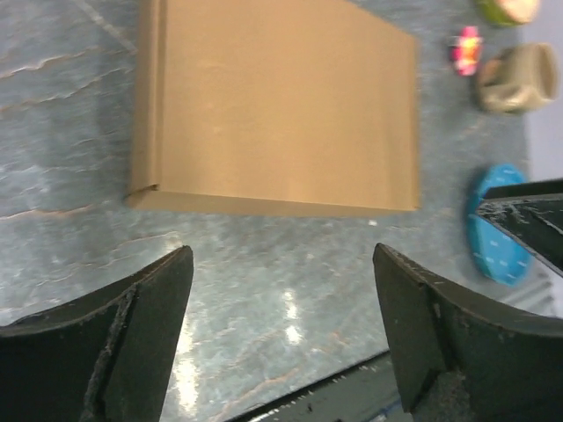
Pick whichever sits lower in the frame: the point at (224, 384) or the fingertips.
The point at (224, 384).

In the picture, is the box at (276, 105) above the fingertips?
Yes.

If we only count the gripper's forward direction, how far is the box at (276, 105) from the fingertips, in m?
0.141

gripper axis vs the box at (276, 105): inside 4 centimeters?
Yes.

